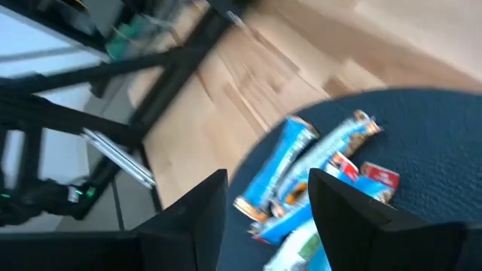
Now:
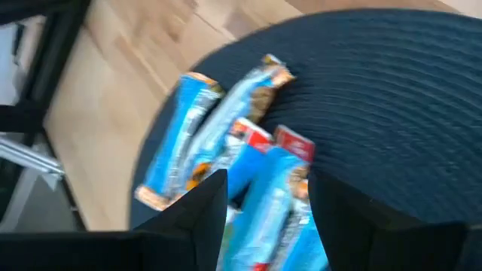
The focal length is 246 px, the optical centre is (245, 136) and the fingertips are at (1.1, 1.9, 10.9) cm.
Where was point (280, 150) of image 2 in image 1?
[367, 179]
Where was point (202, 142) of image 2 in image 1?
[305, 167]
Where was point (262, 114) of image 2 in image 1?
[352, 152]
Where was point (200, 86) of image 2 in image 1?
[303, 127]
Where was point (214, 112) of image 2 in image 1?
[313, 147]
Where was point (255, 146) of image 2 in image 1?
[348, 174]
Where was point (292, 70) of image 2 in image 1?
[378, 123]
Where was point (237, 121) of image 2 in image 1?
[336, 154]
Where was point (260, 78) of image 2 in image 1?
[355, 126]
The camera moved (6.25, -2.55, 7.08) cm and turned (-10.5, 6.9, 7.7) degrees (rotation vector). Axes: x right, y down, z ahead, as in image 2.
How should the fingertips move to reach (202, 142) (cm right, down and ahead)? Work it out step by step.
Match in image 1: (305, 167)
Lens distortion: small
Corrected for the turn = (305, 167) rotated by (10.5, -6.9, -7.7) degrees = (275, 115)
Parallax in x = 275 - 202 = 73 px
Pixels from centre = 275 - 245 = 30 px
Depth = (focal length · move right - pixels from centre · move ahead) / parallax = (246 · 6.25 - 30 · 7.08) / 73 = (1537.5 - 212.4) / 73 = 1325.1 / 73 = 18.2 cm
Right of the camera = (x - centre x) · depth / focal length = (202 - 245) · 18.2 / 246 = -3.2 cm
Down from the camera = (y - centre y) · depth / focal length = (142 - 136) · 18.2 / 246 = 0.4 cm
From the fingertips = (right, down, depth) - fingertips = (-3.2, 0.4, 18.2) - (1.1, 1.9, 10.9) = (-4.3, -1.5, 7.3) cm
Would closing now pinch that exact spot? no
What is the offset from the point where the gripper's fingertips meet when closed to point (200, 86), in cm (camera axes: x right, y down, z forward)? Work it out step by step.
Match in image 1: (303, 127)
Lens distortion: small
Corrected for the turn = (303, 127) rotated by (10.5, -6.9, -7.7) degrees = (269, 76)
Parallax in x = 269 - 200 = 69 px
Pixels from centre = 269 - 245 = 24 px
Depth = (focal length · move right - pixels from centre · move ahead) / parallax = (246 · 6.25 - 24 · 7.08) / 69 = (1537.5 - 169.92) / 69 = 1367.58 / 69 = 19.8 cm
Right of the camera = (x - centre x) · depth / focal length = (200 - 245) · 19.8 / 246 = -3.6 cm
Down from the camera = (y - centre y) · depth / focal length = (86 - 136) · 19.8 / 246 = -4.0 cm
From the fingertips = (right, down, depth) - fingertips = (-3.6, -4.0, 19.8) - (1.1, 1.9, 10.9) = (-4.7, -5.9, 8.9) cm
Would closing now pinch that exact spot? no
